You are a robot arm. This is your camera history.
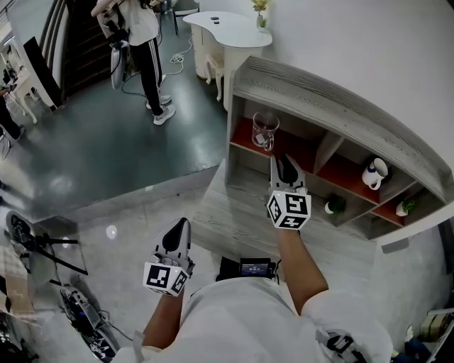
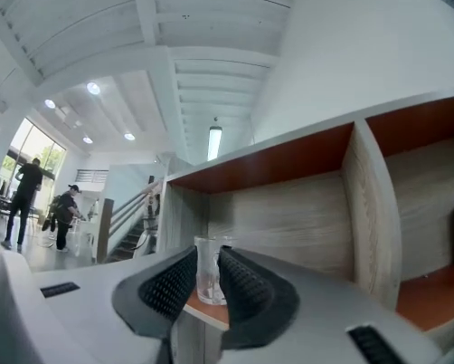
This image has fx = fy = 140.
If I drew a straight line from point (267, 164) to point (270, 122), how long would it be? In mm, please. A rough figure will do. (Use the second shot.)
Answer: 1499 millimeters
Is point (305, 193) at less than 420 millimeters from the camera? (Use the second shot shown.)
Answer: yes
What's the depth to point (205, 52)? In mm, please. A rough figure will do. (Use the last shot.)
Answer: 1000 millimeters
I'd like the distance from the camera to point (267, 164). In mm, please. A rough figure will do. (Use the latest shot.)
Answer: 185 millimeters
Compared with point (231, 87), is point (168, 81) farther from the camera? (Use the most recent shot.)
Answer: no
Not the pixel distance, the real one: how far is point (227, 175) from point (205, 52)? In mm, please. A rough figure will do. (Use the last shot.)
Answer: 1476 millimeters
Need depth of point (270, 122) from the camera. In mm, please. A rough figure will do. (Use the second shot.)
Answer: 1462 millimeters
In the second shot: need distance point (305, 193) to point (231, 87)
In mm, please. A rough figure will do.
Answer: 1896 millimeters
